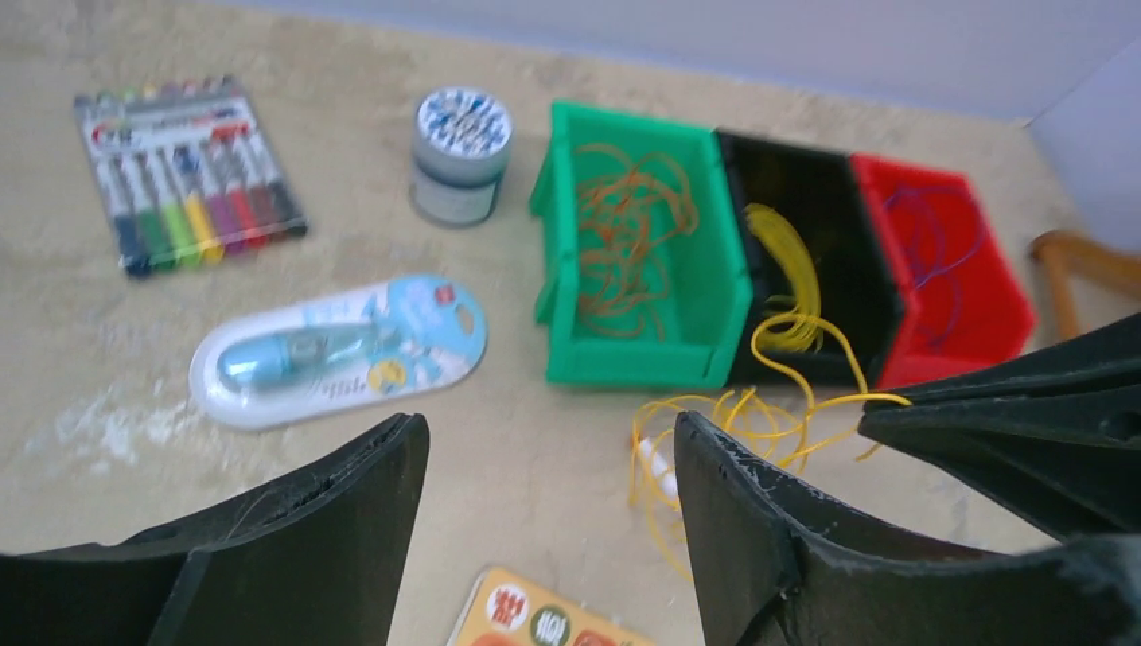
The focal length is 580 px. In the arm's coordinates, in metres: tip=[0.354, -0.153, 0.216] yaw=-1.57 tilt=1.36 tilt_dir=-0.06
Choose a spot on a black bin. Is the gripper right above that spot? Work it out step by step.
Black bin: at (790, 178)
Spot straight below the gripper: (465, 550)
Error right in the image: about 0.221 m
Error up in the image: about 0.280 m
Image right, in the arm's axes = (cos(yaw), sin(yaw)) = (cos(-1.57), sin(-1.57)) = (0.001, -1.000)
Image up, in the arm's axes = (-sin(yaw), cos(yaw)) = (1.000, 0.001)
Move = error right * image right + error up * image up = 0.221 * (0.001, -1.000) + 0.280 * (1.000, 0.001) = (0.280, -0.221) m
Target = tip + move = (0.354, -0.153) + (0.280, -0.221) = (0.634, -0.374) m
Distance to move = sqrt(0.280^2 + (-0.221)^2) = 0.357 m
Lined up (within 0.02 m)? 0.357 >= 0.02, so no
